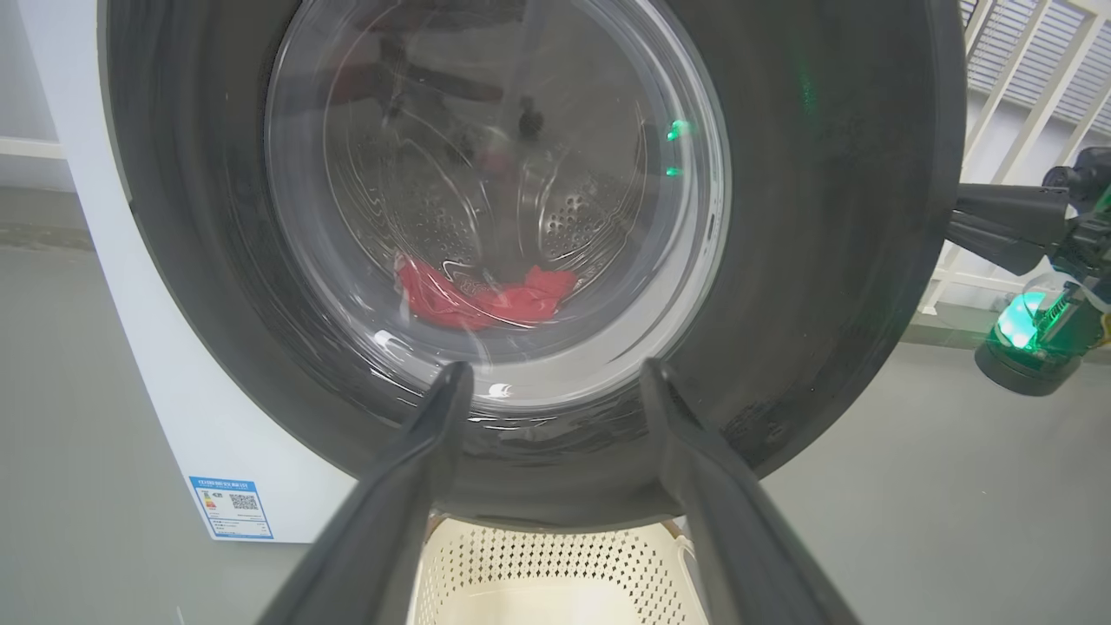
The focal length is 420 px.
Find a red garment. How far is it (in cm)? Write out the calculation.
Pixel: (522, 305)
Edge pixels: (406, 291), (558, 301)
Size in the image = √((558 - 406)² + (301 - 291)²) = 152 px
True size ≈ 14.8 cm
Depth = focal length × true size / size in the image = 420 × 14.8 / 152 = 40.9 cm
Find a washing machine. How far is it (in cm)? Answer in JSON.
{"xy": [549, 189], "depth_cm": 37.5}
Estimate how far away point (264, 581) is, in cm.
48.8
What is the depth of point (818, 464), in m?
0.838
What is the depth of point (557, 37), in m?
0.288
